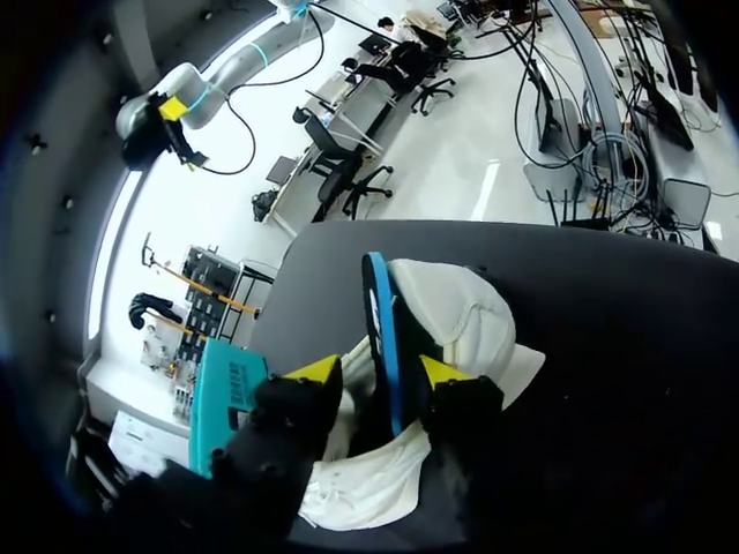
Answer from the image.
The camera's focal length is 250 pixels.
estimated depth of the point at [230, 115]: 223 cm
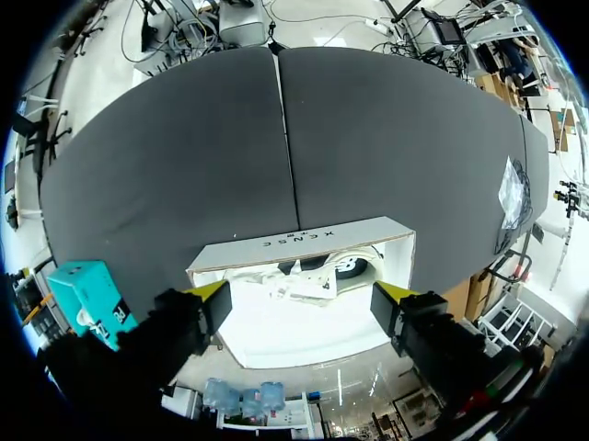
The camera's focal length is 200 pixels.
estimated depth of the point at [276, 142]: 32 cm
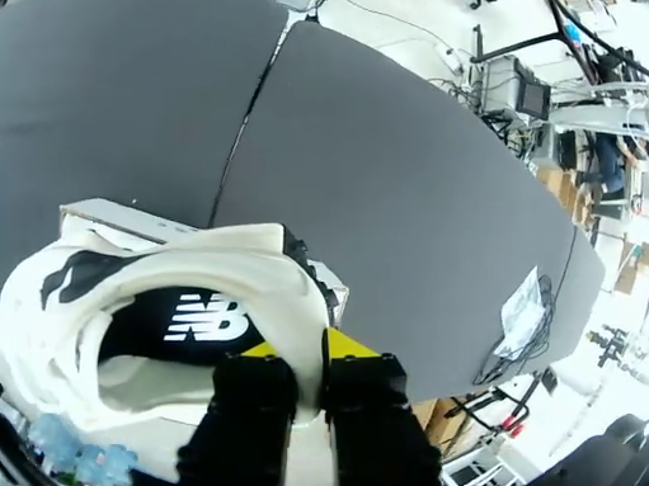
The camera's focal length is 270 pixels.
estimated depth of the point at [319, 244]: 41 cm
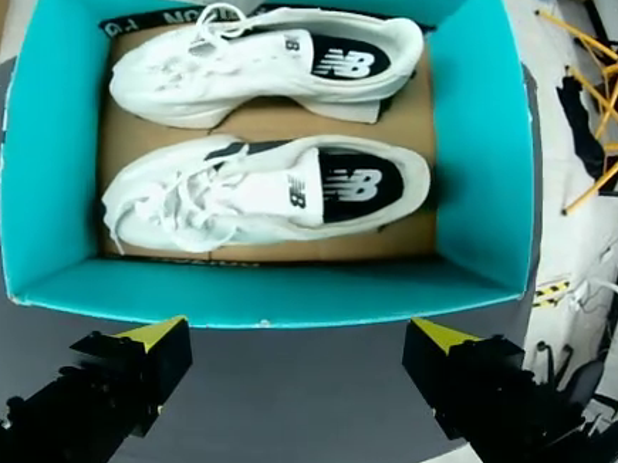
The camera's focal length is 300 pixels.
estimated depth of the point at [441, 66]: 28 cm
